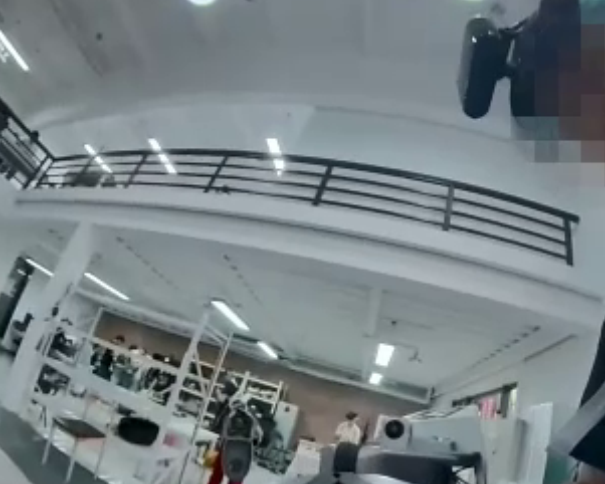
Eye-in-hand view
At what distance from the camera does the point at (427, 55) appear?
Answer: 3.472 m.
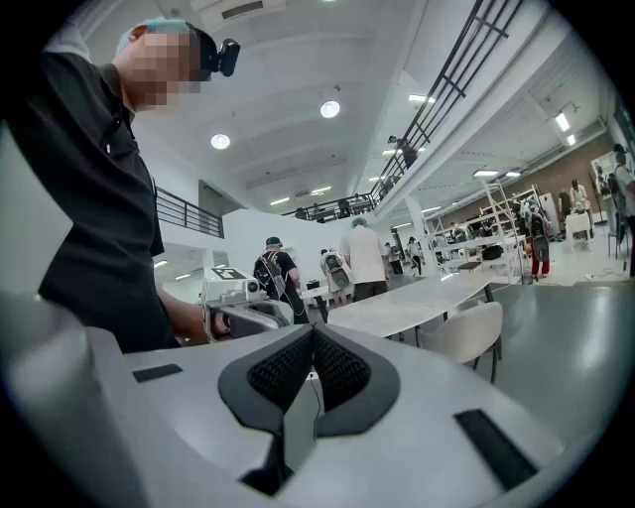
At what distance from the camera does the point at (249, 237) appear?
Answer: 4.350 m.
